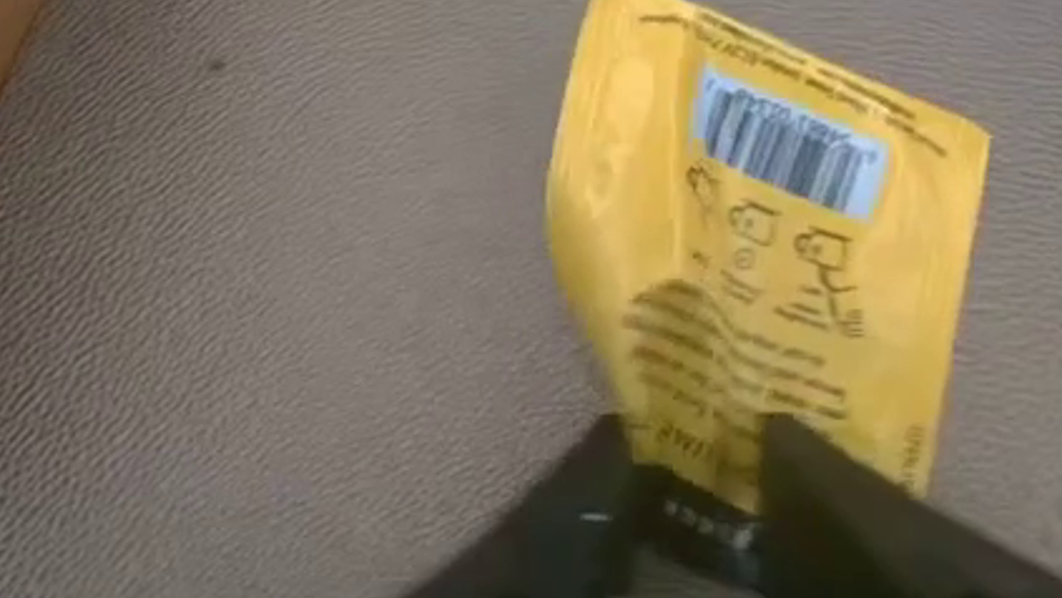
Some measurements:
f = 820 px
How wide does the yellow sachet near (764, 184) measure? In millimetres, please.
46 millimetres
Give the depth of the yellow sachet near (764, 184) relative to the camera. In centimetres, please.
8.8 centimetres
